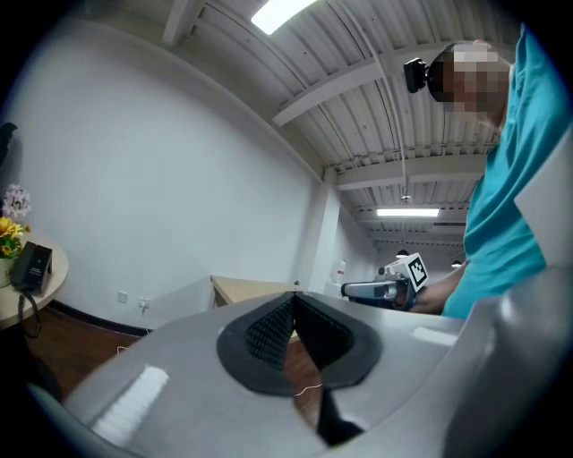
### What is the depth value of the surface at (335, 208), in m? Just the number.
2.18

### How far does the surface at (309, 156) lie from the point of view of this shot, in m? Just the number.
1.82

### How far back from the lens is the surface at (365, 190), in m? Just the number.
2.52

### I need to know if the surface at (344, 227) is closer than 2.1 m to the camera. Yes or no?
No.

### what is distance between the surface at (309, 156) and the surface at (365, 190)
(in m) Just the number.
1.50

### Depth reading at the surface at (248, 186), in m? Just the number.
1.31

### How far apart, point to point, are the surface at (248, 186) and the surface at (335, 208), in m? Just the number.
1.48

